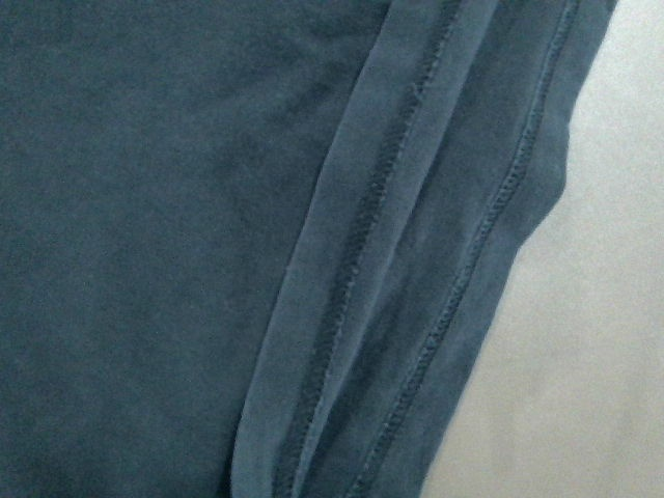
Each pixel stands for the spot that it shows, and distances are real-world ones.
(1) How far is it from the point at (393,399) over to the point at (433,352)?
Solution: 0.8in
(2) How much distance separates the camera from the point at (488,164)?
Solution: 6.3in
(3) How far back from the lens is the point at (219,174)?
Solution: 5.9in
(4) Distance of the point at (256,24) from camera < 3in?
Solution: no
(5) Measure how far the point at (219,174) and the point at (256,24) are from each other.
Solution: 2.0in
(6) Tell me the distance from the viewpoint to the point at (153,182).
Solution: 5.8in
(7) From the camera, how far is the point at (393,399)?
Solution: 6.1in
